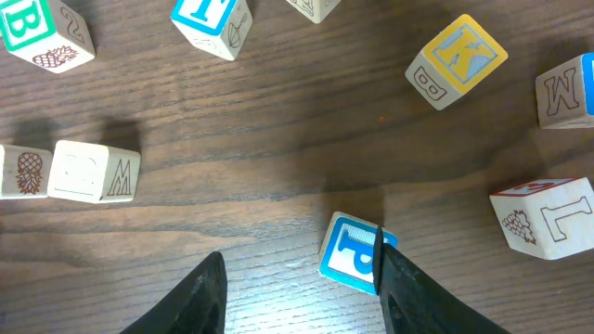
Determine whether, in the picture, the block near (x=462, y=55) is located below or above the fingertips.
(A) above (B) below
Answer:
A
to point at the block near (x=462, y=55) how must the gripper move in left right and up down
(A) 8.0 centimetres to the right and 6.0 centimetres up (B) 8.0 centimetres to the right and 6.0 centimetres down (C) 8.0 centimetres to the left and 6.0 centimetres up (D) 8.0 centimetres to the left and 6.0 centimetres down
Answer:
A
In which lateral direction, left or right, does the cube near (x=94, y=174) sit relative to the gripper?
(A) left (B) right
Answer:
A
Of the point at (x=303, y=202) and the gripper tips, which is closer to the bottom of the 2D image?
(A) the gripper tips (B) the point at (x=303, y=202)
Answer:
A
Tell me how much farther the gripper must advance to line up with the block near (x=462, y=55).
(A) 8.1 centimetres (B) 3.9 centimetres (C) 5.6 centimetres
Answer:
A
